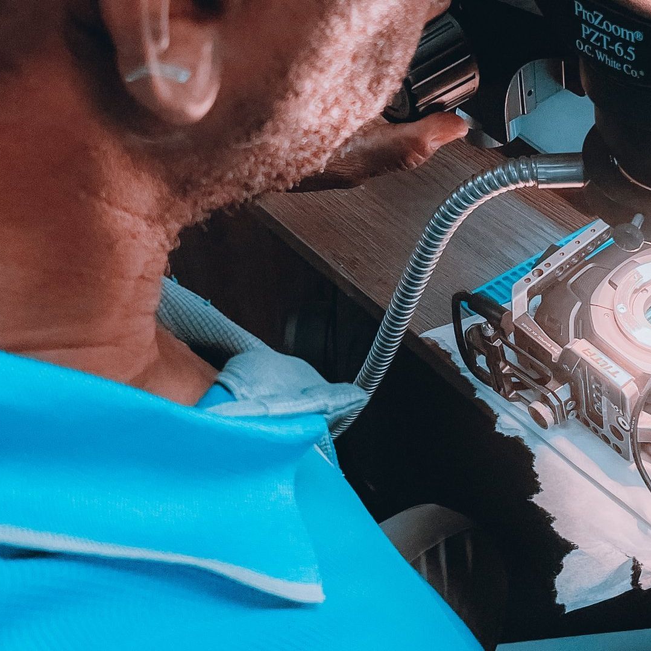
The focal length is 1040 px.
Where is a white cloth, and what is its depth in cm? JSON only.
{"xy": [613, 482], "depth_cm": 42.4}
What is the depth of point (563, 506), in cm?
43.6
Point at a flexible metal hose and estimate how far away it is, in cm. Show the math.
Pixel: (437, 242)
Edges: (331, 432), (556, 154)
Size in the image = sqrt((556 - 331)**2 + (432 - 154)**2) = 358 px
Real size ~ 13.1 cm
Depth = focal length * real size / size in the image = 1040 * 13.1 / 358 = 38.1 cm
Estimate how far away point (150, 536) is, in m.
0.27
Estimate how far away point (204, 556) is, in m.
0.27
